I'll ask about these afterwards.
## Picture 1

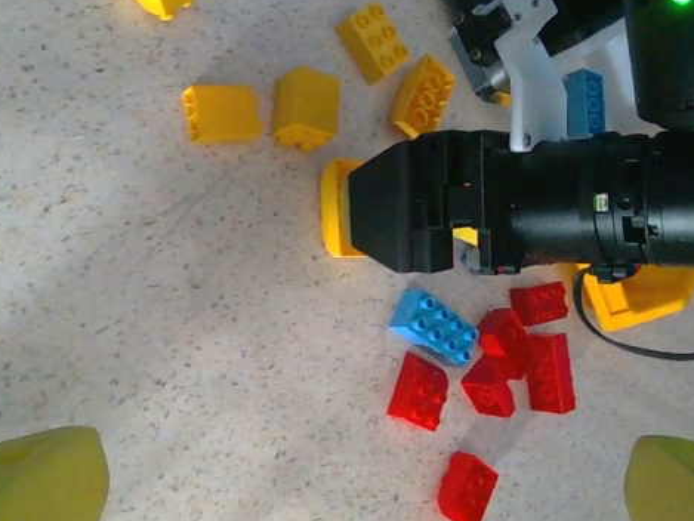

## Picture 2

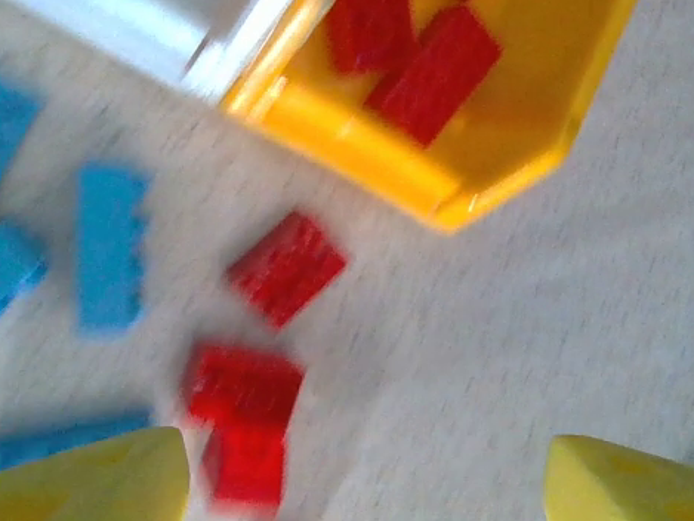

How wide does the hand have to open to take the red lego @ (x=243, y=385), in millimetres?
About 33 millimetres
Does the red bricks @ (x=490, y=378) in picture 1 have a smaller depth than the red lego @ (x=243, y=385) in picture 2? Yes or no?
No
